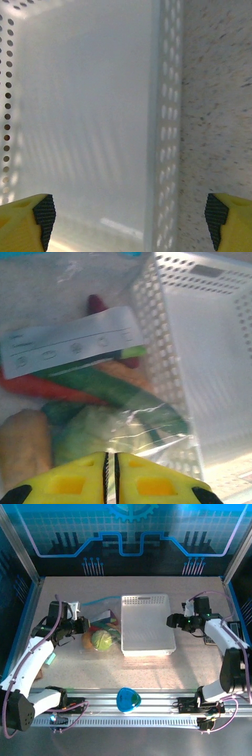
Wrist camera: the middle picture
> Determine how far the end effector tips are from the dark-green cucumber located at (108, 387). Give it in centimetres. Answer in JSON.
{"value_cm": 13.2}
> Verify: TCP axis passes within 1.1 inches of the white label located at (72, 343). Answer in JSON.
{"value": false}
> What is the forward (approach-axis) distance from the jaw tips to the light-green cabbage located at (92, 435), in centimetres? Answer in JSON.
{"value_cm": 8.3}
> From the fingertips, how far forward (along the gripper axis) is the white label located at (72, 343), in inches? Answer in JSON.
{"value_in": 5.4}
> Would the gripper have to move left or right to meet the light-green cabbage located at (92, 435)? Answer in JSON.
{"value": "left"}
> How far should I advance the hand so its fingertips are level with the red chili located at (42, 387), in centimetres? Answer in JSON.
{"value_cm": 12.8}
